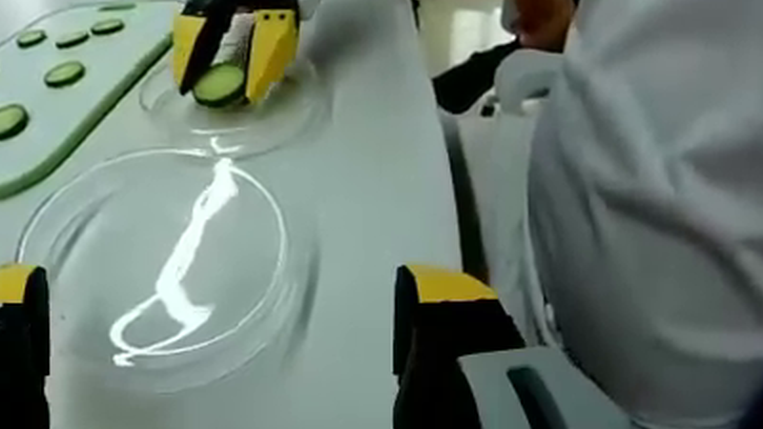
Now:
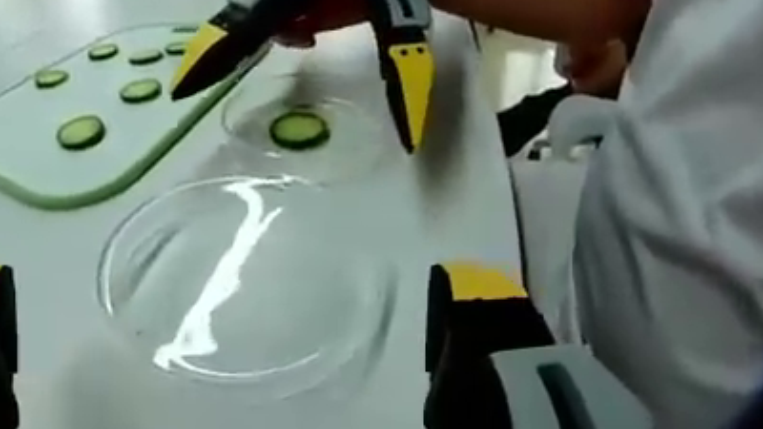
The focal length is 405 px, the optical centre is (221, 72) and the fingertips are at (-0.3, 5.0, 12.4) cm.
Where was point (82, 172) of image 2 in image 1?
[6, 162]
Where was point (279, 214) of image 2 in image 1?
[201, 186]
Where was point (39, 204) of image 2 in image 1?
out of view
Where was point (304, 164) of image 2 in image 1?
[226, 135]
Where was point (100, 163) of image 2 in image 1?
[23, 151]
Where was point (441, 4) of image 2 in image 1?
out of view
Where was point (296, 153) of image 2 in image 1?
[218, 125]
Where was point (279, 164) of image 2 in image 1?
[199, 138]
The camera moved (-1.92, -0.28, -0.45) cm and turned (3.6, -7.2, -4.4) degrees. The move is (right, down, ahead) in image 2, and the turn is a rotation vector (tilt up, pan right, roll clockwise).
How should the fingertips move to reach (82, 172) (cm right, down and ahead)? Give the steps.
Match in image 1: (6, 162)
Lens distortion: too large to triangulate
Depth by eye ≈ 21.4 cm
Right of the camera ≈ -7.8 cm
Down from the camera ≈ 5.7 cm
From the fingertips = (right, down, depth) - fingertips = (-7.8, 5.7, 21.4) - (-0.3, 5.0, 12.4) = (-7.5, 0.7, 9.0) cm
Is that point where the fingertips would close? no
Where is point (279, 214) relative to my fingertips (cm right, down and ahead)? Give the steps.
Match in image 1: (201, 186)
Lens distortion: too large to triangulate
Depth by eye ≈ 17.6 cm
Right of the camera ≈ 2.7 cm
Down from the camera ≈ 6.5 cm
From the fingertips = (right, down, depth) - fingertips = (2.7, 6.5, 17.6) - (-0.3, 5.0, 12.4) = (3.0, 1.5, 5.2) cm
Is that point where the fingertips would close? no
